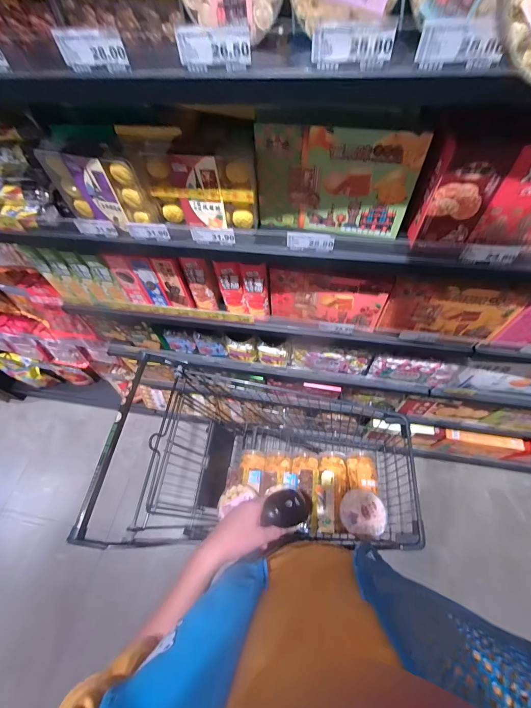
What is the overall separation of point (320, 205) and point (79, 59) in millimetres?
414

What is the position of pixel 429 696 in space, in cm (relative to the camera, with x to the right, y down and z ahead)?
(12.2, 25.5, 22.3)

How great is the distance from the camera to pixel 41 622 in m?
1.596

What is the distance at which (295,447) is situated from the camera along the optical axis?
4.102ft

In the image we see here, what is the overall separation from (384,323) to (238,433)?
0.756m

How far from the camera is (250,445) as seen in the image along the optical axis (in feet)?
4.237

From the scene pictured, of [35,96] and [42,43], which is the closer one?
[42,43]

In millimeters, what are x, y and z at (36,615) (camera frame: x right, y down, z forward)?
(-1226, 1404, 1604)

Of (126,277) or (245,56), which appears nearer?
(245,56)

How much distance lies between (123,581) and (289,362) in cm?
157.6

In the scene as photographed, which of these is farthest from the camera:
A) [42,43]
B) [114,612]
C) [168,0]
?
[114,612]

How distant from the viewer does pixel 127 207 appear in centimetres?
62.6

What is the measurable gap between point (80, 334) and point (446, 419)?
4.926 ft

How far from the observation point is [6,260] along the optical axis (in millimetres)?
846

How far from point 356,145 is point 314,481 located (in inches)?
36.02

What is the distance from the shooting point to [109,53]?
38.9 centimetres

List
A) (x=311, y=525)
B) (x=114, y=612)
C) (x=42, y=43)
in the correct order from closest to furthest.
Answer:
1. (x=42, y=43)
2. (x=311, y=525)
3. (x=114, y=612)

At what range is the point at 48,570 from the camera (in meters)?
1.626

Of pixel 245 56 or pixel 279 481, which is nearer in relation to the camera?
pixel 245 56

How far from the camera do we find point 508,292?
2.063 feet

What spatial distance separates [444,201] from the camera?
0.496 metres

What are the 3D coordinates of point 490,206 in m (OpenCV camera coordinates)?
(0.372, -0.244, 0.495)

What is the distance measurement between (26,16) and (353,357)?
0.981 m
